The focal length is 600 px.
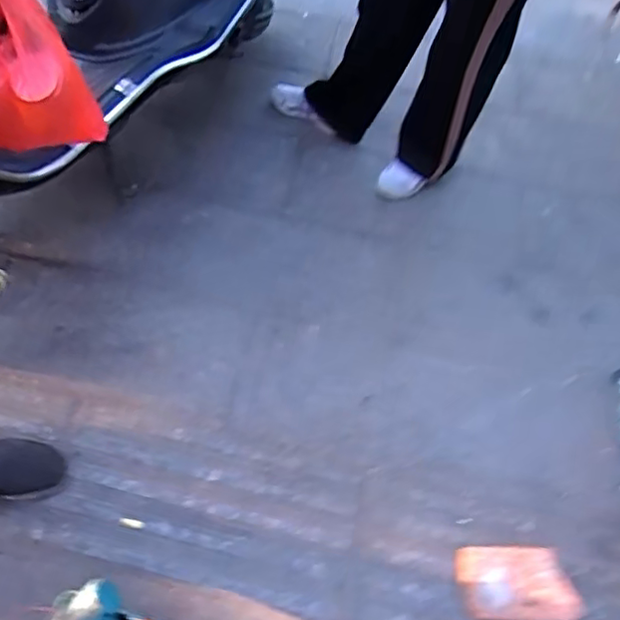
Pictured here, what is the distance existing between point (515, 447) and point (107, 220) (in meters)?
1.053

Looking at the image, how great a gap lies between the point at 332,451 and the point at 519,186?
0.939 metres

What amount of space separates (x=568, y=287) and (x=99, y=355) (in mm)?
1092

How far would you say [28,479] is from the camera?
1056mm

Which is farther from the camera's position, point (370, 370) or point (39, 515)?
point (370, 370)

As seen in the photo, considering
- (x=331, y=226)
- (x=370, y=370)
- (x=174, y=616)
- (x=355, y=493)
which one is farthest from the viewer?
(x=331, y=226)

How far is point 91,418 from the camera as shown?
3.788ft

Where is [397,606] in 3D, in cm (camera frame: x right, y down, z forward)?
(15.1, 52.1, 106.1)

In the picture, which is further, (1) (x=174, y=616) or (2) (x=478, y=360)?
(2) (x=478, y=360)

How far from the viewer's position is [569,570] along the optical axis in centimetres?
114.7

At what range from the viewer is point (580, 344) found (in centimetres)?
138.2

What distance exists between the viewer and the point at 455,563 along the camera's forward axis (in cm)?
110.2

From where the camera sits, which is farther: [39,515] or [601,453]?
[601,453]

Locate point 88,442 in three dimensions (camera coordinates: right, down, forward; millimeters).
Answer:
(-436, 259, 1129)

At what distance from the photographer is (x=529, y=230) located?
160.9 cm

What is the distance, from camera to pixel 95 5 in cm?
129.2

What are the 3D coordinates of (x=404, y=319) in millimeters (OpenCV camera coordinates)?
(211, 21, 1387)

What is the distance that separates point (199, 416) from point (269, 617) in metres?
0.393

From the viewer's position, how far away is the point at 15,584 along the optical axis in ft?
3.242

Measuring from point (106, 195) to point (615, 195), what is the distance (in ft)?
4.260

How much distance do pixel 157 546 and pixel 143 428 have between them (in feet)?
0.756

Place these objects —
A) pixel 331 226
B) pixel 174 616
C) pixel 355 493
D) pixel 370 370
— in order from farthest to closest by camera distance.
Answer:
1. pixel 331 226
2. pixel 370 370
3. pixel 355 493
4. pixel 174 616

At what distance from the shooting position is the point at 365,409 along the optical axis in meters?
1.248
